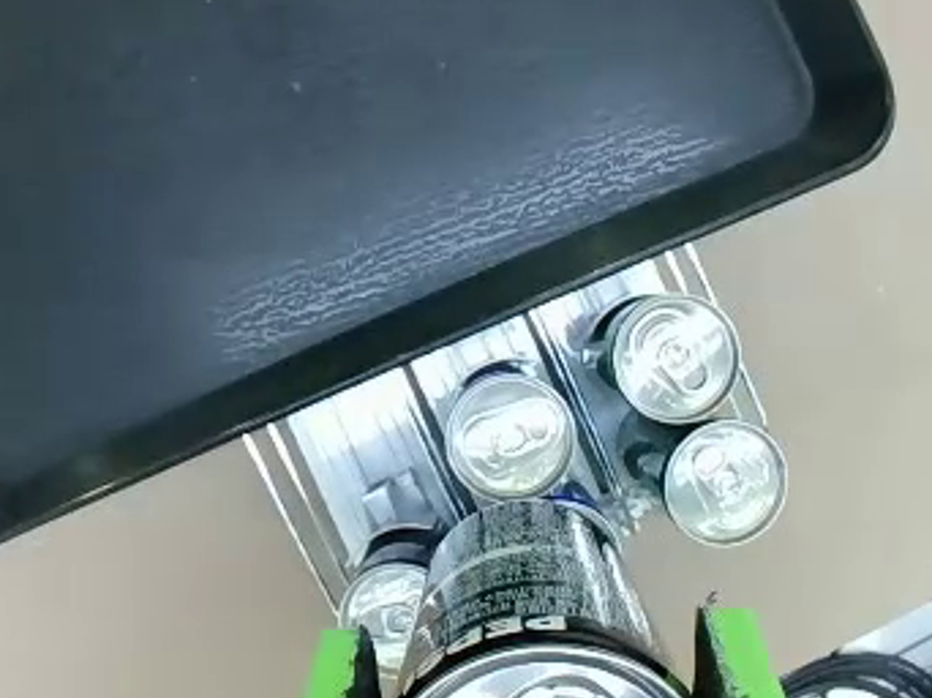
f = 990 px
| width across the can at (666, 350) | 5.4 cm. |
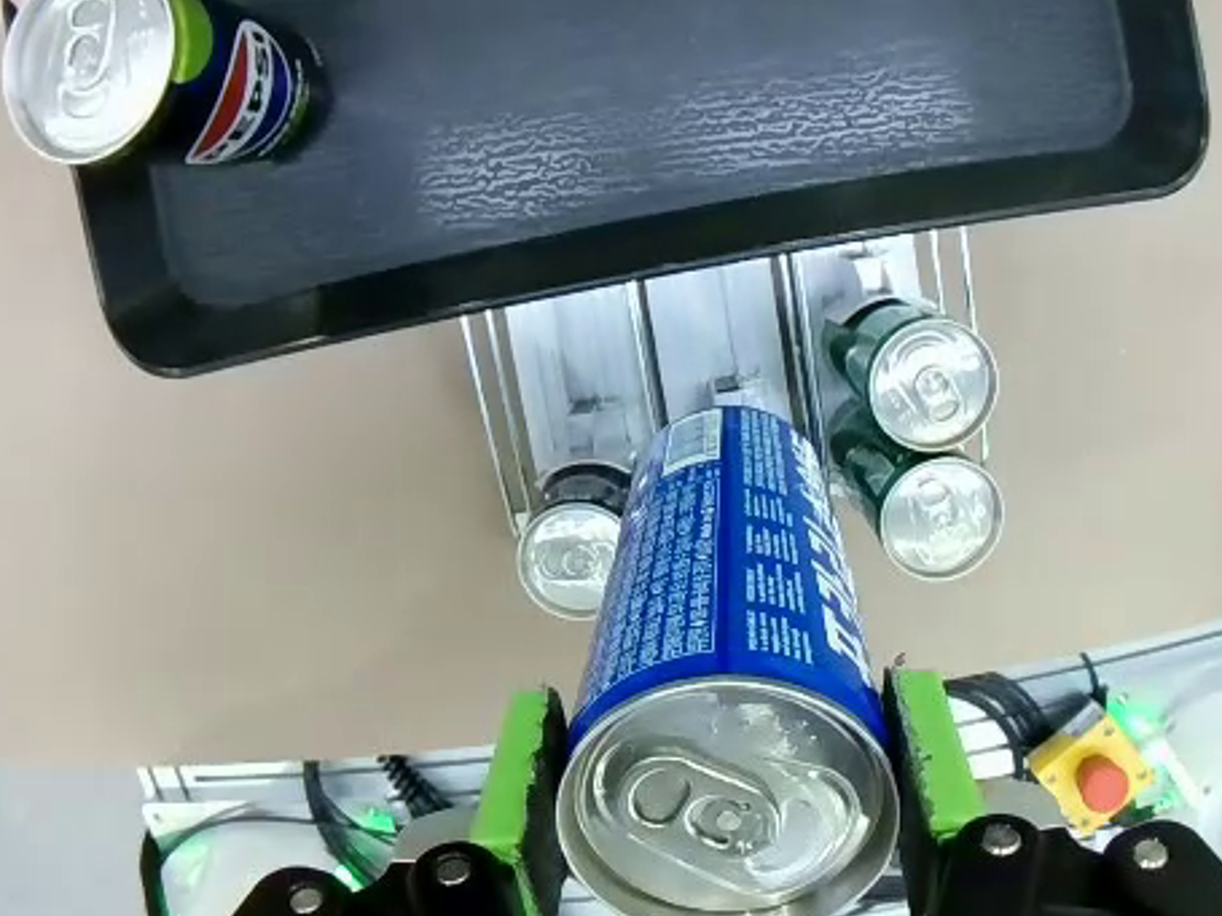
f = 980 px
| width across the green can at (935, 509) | 4.0 cm. |
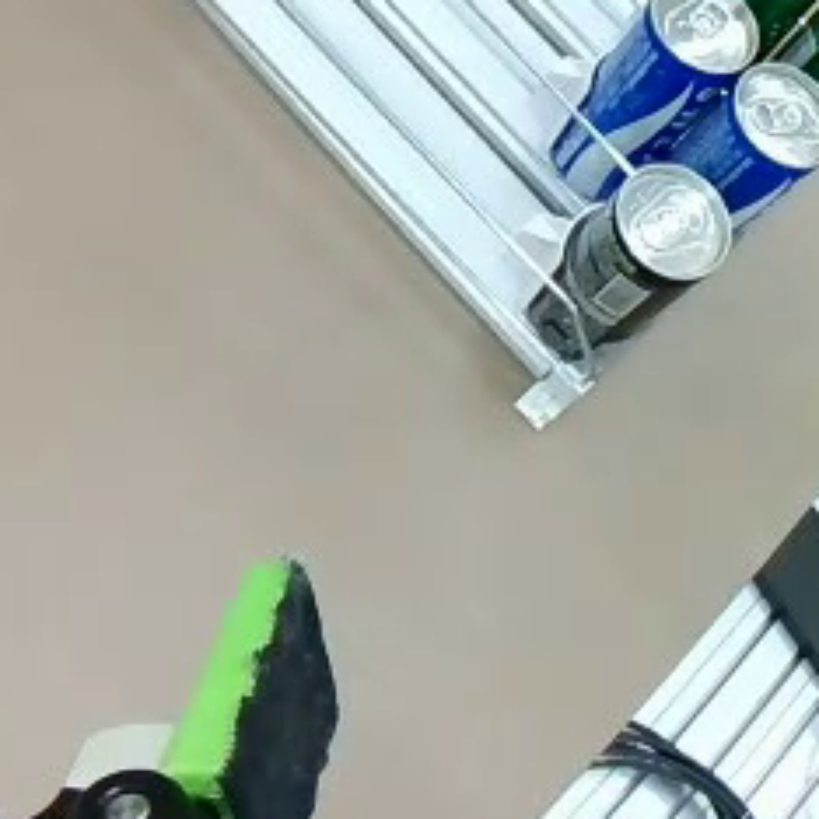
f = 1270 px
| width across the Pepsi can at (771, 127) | 6.3 cm. |
